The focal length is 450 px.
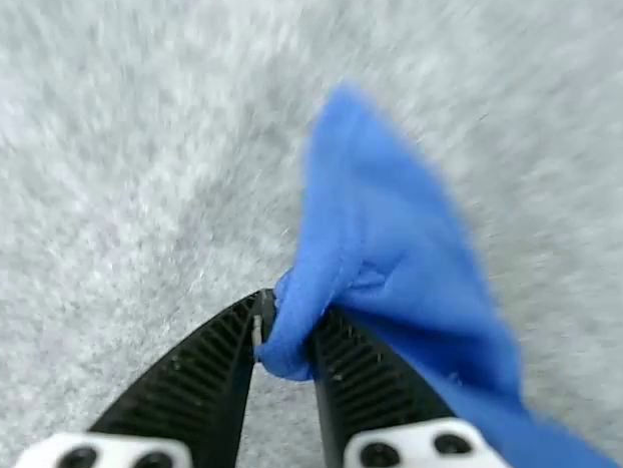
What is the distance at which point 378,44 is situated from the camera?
196 millimetres

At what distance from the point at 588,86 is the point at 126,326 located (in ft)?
0.762

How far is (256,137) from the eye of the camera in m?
0.194

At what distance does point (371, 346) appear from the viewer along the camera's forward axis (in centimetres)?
10.5

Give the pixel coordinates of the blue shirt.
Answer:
(393,244)

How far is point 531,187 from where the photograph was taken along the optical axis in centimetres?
21.5

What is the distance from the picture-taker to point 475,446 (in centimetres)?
7.5

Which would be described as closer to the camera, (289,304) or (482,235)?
(289,304)

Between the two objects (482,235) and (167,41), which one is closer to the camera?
(167,41)

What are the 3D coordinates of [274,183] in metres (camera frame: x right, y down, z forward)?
(-0.016, -0.022, 0.197)

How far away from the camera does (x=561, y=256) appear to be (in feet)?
0.729

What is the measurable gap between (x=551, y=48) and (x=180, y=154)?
171 mm

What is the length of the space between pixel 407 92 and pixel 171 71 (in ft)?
0.330

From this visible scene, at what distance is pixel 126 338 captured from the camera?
0.195 metres

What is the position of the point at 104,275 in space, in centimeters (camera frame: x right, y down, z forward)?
(-8.7, 1.7, 19.1)

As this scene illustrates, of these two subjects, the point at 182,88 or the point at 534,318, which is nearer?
the point at 182,88

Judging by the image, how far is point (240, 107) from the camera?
191mm

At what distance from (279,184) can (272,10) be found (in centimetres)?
7.2
